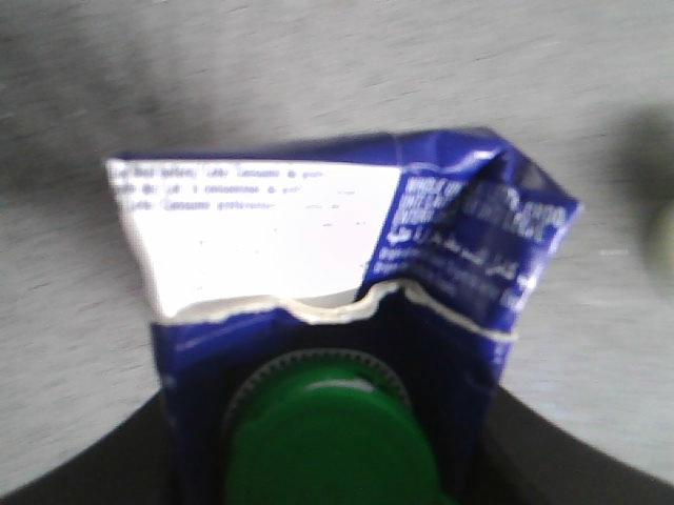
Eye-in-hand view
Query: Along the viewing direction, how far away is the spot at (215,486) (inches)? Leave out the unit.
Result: 3.0
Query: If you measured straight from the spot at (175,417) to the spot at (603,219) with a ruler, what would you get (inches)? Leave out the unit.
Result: 12.6
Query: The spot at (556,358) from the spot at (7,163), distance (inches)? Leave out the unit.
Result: 12.5
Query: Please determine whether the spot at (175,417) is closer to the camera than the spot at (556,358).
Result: yes
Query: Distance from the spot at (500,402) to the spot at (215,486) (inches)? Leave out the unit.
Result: 1.8
